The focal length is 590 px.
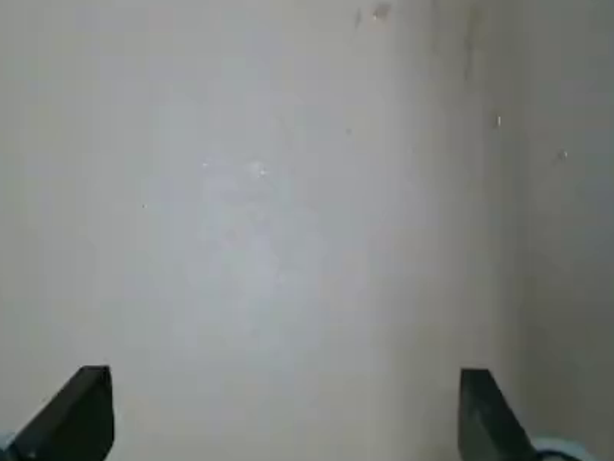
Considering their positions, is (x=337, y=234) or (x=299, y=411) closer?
(x=337, y=234)

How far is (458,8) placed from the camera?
515 millimetres

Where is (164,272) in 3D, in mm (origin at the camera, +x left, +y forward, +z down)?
(147, 616, 42)

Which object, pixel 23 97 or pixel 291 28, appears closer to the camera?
pixel 291 28

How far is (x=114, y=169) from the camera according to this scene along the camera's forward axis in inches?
23.08

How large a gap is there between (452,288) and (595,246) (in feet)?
0.474

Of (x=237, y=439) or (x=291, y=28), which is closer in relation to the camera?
(x=291, y=28)

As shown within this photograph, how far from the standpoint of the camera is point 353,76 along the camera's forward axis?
540 millimetres

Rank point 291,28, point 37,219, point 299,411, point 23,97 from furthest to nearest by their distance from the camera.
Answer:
point 299,411 → point 37,219 → point 23,97 → point 291,28

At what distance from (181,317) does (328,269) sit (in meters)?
0.165

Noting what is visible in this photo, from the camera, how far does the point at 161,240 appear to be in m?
0.605

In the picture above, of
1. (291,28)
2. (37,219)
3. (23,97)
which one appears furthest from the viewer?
(37,219)

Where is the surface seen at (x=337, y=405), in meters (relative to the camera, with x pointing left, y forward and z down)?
(-0.033, 0.646, 0.187)

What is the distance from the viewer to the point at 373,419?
25.48 inches

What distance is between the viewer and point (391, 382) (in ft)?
2.075

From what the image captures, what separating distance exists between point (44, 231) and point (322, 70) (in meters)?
0.329

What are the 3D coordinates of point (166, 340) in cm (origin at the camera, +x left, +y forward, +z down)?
(15.0, 63.9, 11.6)

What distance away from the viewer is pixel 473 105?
1.771 ft

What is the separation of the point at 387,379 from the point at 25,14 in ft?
1.681

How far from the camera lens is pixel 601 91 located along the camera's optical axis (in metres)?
0.527

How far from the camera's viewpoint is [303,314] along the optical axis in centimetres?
61.7

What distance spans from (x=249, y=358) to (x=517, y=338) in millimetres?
280

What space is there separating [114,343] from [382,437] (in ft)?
1.006
